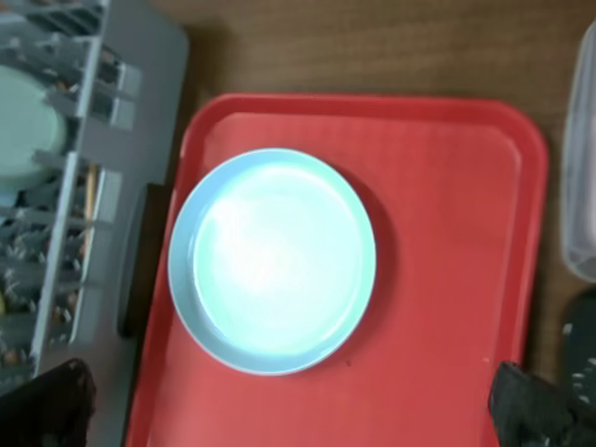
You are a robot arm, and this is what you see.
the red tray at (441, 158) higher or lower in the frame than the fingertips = higher
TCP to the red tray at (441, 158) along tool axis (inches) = 9.6
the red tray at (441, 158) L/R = right
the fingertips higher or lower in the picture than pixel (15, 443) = higher
